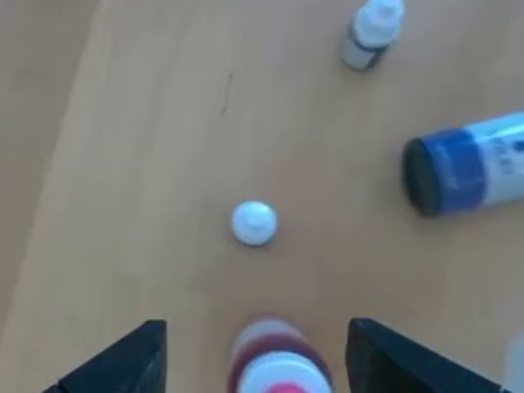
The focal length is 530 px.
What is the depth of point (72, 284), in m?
0.255
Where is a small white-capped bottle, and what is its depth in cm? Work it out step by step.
Pixel: (374, 33)
Endpoints: (355, 15), (390, 43)
Apparent span = √((390 − 355)² + (43 − 15)²) = 45 px
True span ≈ 1.8 cm
Distance from the camera = focal length × true span / apparent span = 530 × 1.8 / 45 = 21.2 cm
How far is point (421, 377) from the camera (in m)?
0.077
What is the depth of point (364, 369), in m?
0.095
